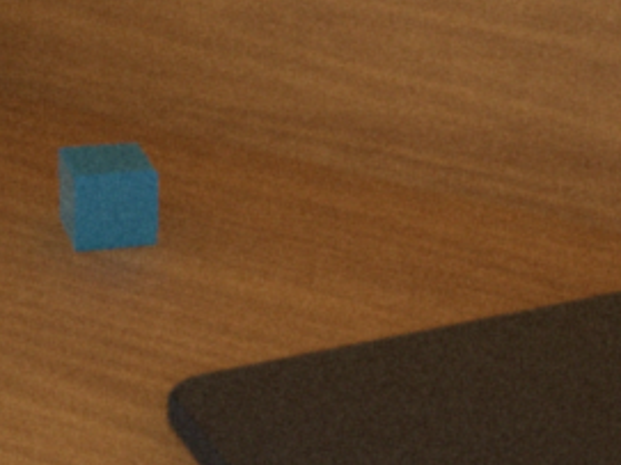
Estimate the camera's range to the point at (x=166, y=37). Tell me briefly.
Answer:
Roughly 19.8 in.
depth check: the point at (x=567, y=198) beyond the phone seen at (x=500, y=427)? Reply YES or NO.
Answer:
YES
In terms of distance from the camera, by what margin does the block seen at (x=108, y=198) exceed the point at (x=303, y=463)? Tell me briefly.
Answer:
Close to 4.0 in.
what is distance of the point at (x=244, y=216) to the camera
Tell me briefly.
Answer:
Approximately 17.8 in.
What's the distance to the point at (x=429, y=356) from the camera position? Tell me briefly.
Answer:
That's 14.2 in.
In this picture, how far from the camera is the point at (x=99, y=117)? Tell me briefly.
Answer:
Approximately 20.6 in.
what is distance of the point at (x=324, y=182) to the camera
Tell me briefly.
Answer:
Close to 18.9 in.
